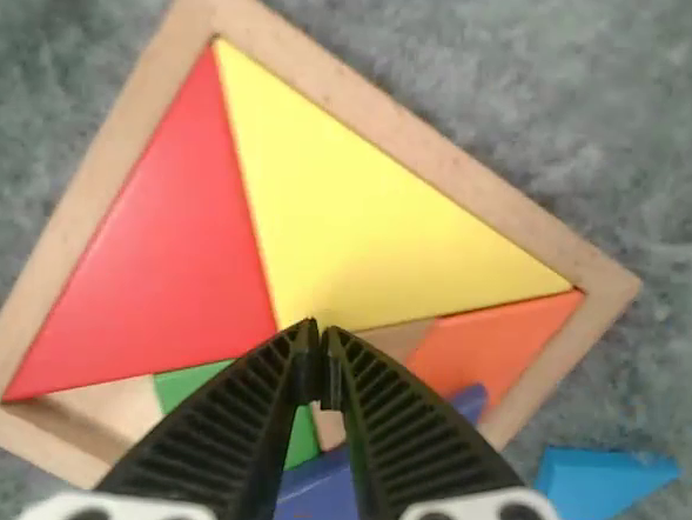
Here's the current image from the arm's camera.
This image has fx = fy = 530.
How far does the light blue triangle located at <603, 479> lie from the point of view of this shot in millimetres? 141
What's the z-distance of the surface at <420, 98> from the camera in millimetres? 121
is the large red triangle located at <163, 267> closer than 210 mm to the camera
True or false? True.
What's the camera's distance to the surface at <219, 217> in millimetres? 122
Is the large yellow triangle located at <362, 219> nearer than 100 mm to the camera or not? True or false? False.
Find the distance between the surface at <343, 52> and the camera. Give it in millimetres. 119
What distance is the square wooden tray located at <119, 148> from the camera at in millimetres? 117
